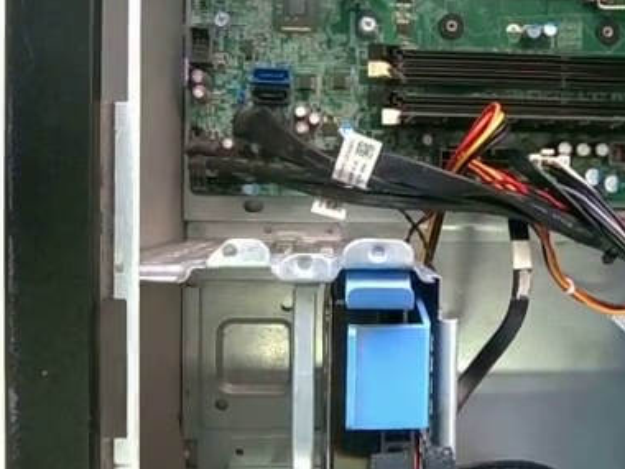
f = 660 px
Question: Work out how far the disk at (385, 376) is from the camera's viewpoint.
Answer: approximately 16.2 cm

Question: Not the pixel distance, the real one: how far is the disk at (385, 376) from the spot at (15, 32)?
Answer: approximately 11.4 cm

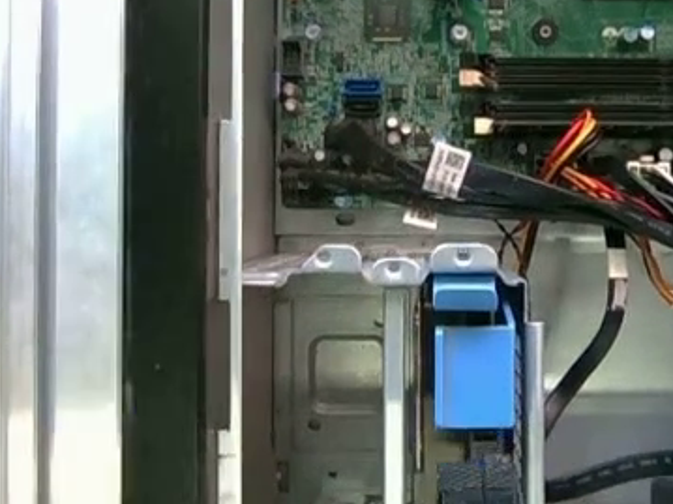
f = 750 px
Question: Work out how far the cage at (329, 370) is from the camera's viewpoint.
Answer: approximately 35.4 cm

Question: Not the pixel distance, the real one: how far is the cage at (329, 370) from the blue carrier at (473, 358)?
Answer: approximately 16.8 cm

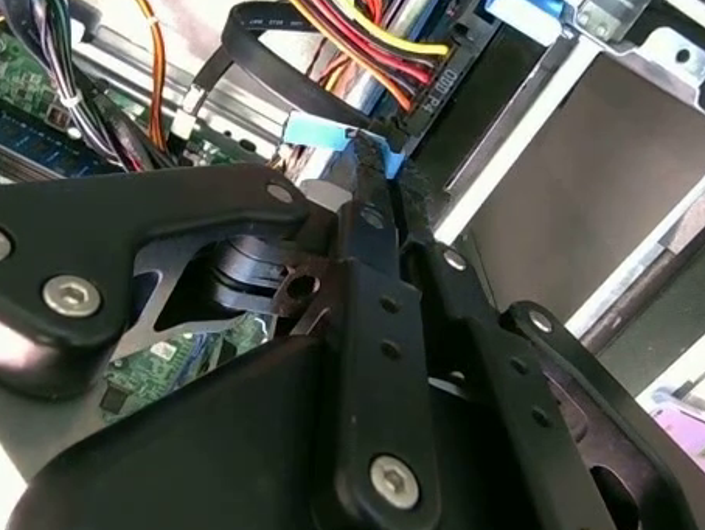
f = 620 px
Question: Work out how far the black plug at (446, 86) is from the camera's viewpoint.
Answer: approximately 13.7 cm

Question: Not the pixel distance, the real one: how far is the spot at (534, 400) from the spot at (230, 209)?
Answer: approximately 5.5 cm

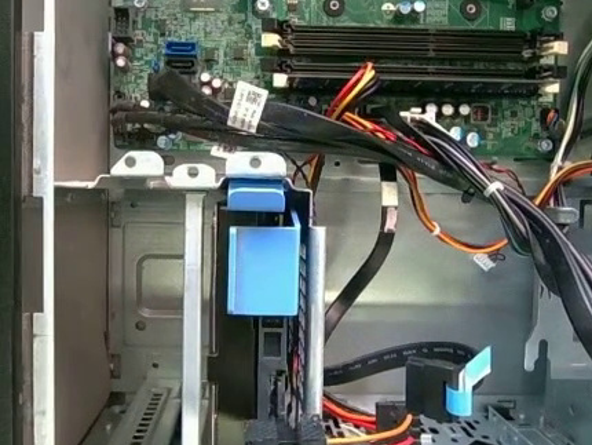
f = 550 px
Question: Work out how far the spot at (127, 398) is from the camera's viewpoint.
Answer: approximately 31.2 cm

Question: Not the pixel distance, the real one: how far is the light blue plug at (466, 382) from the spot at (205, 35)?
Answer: approximately 22.5 cm

